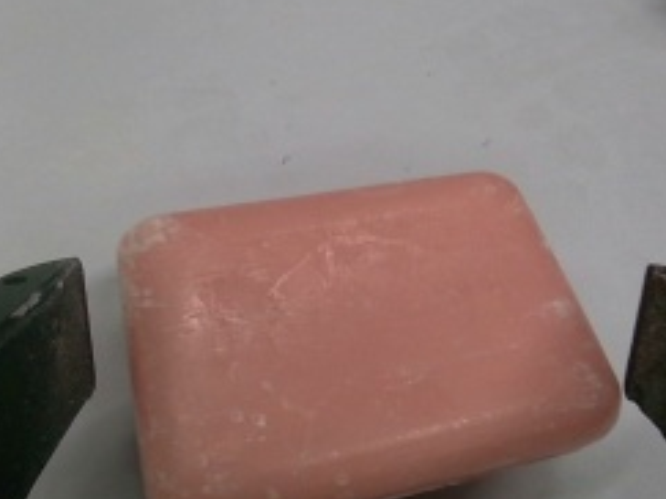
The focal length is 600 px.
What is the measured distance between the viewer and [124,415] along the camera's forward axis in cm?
10.7

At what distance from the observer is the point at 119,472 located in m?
0.10

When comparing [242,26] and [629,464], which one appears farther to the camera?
[242,26]

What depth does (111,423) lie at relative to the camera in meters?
0.11

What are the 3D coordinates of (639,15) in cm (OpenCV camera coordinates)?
(10.1, -7.7, 20.1)

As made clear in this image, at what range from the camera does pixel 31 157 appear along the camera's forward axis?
0.13 m

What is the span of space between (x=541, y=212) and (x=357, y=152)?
0.05 m

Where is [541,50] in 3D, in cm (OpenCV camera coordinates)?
(6.2, -6.0, 18.3)

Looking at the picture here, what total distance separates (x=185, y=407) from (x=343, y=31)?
4.96 inches

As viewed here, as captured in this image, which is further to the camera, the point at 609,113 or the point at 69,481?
the point at 609,113

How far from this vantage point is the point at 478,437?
8.8 centimetres

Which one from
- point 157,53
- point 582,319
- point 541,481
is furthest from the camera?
point 157,53

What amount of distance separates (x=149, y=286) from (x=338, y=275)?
30mm

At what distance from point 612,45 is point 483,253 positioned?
125mm

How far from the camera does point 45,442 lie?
2.90 inches

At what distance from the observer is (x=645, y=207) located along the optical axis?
15.7 cm

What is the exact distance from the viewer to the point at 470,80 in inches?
6.69

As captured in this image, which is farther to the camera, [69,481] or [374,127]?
[374,127]

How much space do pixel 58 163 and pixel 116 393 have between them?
0.06 meters

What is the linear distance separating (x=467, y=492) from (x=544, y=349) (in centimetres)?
3.5

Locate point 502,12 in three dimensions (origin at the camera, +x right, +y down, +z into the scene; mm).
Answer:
(53, -74, 189)

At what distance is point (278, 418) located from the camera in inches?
3.26

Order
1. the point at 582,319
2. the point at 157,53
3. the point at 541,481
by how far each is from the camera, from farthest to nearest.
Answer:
the point at 157,53 > the point at 541,481 > the point at 582,319
